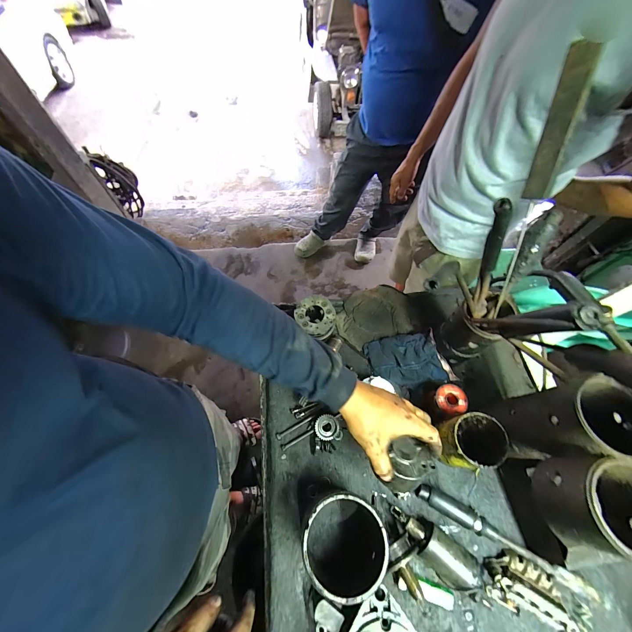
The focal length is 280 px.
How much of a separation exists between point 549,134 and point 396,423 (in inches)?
15.24

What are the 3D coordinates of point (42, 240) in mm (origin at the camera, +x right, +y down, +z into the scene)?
(-194, -54, 198)

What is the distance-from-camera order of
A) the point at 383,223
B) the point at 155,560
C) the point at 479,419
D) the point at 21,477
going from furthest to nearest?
the point at 383,223, the point at 479,419, the point at 155,560, the point at 21,477

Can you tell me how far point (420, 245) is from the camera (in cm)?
81.1

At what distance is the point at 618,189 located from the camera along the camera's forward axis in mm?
491

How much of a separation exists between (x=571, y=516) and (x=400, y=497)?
227 mm

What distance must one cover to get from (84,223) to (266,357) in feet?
0.708

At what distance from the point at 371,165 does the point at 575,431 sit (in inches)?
45.23

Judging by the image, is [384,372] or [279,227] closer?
[384,372]

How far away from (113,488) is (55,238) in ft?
0.640

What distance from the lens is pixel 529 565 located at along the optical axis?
1.369 feet

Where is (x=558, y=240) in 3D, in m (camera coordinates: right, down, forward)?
(1.415, -0.438, 1.628)

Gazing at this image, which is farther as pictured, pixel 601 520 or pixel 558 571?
pixel 558 571

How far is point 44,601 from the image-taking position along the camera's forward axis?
0.173 meters

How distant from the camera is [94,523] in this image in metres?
0.204

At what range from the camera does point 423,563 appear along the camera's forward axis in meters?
0.431

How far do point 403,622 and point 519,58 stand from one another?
0.823 metres

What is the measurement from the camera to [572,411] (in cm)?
32.5

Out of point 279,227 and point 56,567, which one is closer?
point 56,567

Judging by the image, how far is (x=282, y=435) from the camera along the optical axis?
0.504 metres

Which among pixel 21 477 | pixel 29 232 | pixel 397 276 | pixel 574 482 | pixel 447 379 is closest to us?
pixel 21 477

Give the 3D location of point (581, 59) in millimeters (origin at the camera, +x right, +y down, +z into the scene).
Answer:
(272, -263, 286)

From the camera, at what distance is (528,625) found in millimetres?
399
